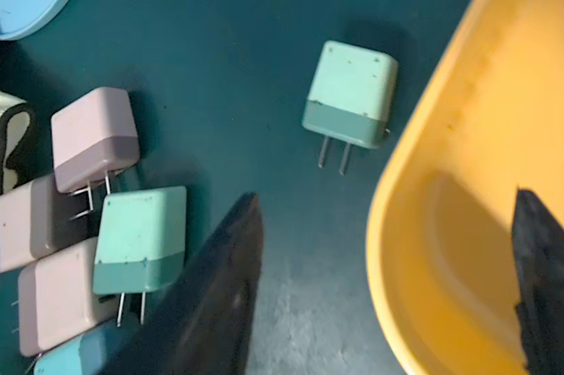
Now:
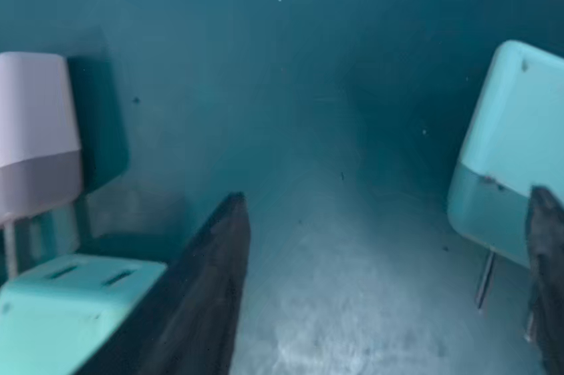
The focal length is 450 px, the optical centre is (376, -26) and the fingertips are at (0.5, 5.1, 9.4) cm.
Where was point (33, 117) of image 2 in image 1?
[115, 117]
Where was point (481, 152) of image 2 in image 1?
[314, 91]
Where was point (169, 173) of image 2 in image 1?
[185, 143]
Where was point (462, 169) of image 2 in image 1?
[308, 100]
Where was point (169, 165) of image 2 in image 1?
[185, 139]
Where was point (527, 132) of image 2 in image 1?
[332, 78]
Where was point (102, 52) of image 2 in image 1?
[145, 87]
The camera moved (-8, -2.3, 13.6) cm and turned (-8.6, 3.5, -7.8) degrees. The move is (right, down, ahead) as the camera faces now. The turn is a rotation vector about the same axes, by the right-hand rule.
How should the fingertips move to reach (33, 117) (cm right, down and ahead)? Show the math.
Same point in image 1: (115, 117)
Lens distortion: small
Corrected for the turn = (115, 117) rotated by (8.6, -3.5, 7.8) degrees = (73, 11)
Disparity in y = 11 − 117 = -106 px
Pixels from centre = 11 − (-26) = 37 px
Depth = (focal length × move down − pixels from centre × move ahead) ÷ disparity = (450 × (-2.3) − 37 × 13.6) ÷ (-106) = (-1035 − 503.2) ÷ (-106) = -1538.2 ÷ (-106) = 14.5 cm
Right of the camera ≈ -11.1 cm
Down from the camera ≈ 4.3 cm
Offset = (right, down, depth) − fingertips = (-11.1, 4.3, 14.5) − (0.5, 5.1, 9.4) = (-11.6, -0.8, 5.1) cm
Would closing now pinch that exact spot? no
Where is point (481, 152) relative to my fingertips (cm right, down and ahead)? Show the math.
Same point in image 1: (314, 91)
Lens distortion: small
Corrected for the turn = (314, 91) rotated by (8.6, -3.5, 7.8) degrees = (277, 11)
Disparity in x = 277 − 481 = -204 px
Pixels from centre = 277 − 376 = -99 px
Depth = (focal length × move right − pixels from centre × move ahead) ÷ disparity = (450 × (-8) − (-99) × 13.6) ÷ (-204) = (-3600 − (-1346.4)) ÷ (-204) = -2253.6 ÷ (-204) = 11.0 cm
Right of the camera ≈ 2.6 cm
Down from the camera ≈ 4.1 cm
Offset = (right, down, depth) − fingertips = (2.6, 4.1, 11.0) − (0.5, 5.1, 9.4) = (2.1, -1.0, 1.6) cm
Would closing now pinch that exact spot? no
